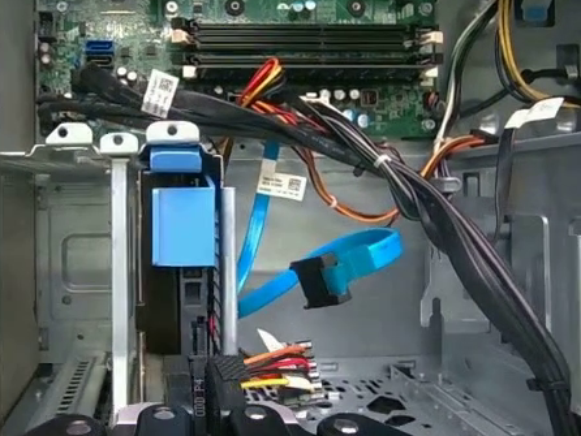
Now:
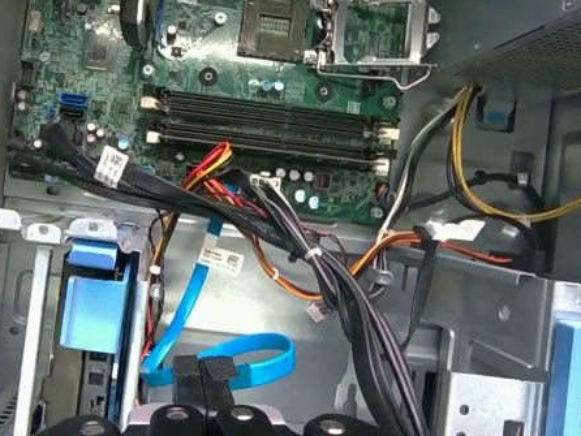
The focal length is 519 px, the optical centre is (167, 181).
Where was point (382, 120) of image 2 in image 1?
[422, 27]
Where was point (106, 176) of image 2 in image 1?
[155, 105]
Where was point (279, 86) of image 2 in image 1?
[311, 5]
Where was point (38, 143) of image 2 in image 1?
[69, 94]
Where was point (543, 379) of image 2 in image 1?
out of view
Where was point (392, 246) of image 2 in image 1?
[452, 153]
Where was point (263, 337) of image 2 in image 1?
[355, 242]
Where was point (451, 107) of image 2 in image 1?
[489, 6]
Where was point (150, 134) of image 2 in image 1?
[186, 69]
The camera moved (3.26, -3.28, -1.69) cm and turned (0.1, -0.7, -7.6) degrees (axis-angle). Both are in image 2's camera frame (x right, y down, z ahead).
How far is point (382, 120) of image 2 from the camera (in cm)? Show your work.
Same point in image 1: (422, 27)
Lens distortion: small
Corrected for the turn = (422, 27) rotated by (-0.1, 0.7, 7.6) degrees = (448, 63)
Shift in x = 448 - 382 = 66 px
Pixels from centre = 448 - 167 = 281 px
Depth = (focal length × move right - pixels from centre × move ahead) / shift = (519 × 3.26 - 281 × (-1.69)) / 66 = (1691.94 - (-474.89)) / 66 = 2166.83 / 66 = 32.8 cm
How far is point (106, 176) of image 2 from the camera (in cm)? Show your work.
Same point in image 1: (155, 105)
Lens distortion: small
Corrected for the turn = (155, 105) rotated by (-0.1, 0.7, 7.6) degrees = (171, 105)
Shift in y = 105 - 176 = -71 px
Pixels from centre = 105 - 181 = -76 px
Depth = (focal length × move down - pixels from centre × move ahead) / shift = (519 × (-3.28) - (-76) × (-1.69)) / (-71) = (-1702.32 - 128.44) / (-71) = -1830.76 / (-71) = 25.8 cm
